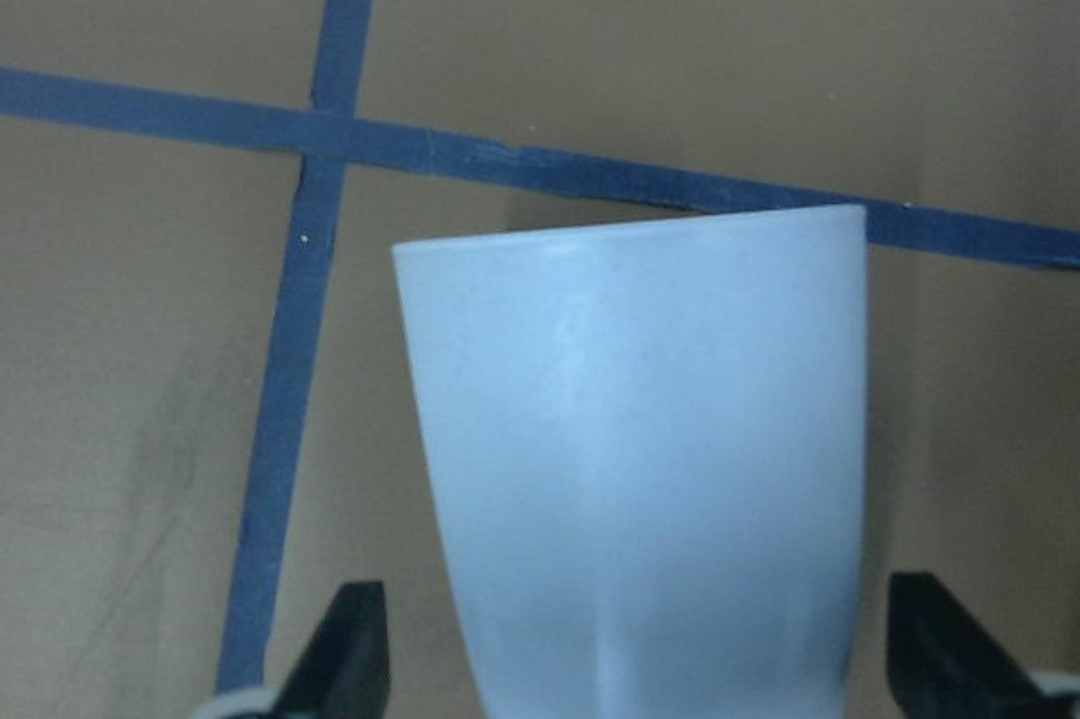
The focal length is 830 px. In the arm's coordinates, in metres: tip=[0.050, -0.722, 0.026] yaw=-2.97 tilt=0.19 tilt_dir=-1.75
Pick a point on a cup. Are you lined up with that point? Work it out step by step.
Cup: pixel (640, 393)
Spot straight below the gripper: (631, 596)
Gap right in the image: about -0.003 m
Gap up in the image: about 0.041 m
Image right, in the arm's axes = (cos(yaw), sin(yaw)) = (cos(-2.97), sin(-2.97)) = (-0.985, -0.171)
Image up, in the arm's axes = (-sin(yaw), cos(yaw)) = (0.171, -0.985)
Move = gap right * image right + gap up * image up = -0.003 * (-0.985, -0.171) + 0.041 * (0.171, -0.985) = (0.010, -0.040) m
Goal = tip + move = (0.050, -0.722) + (0.010, -0.040) = (0.060, -0.762) m
Length of the move = sqrt(0.010^2 + (-0.040)^2) = 0.041 m
Lined up (within 0.02 m)? 0.041 >= 0.02, so no
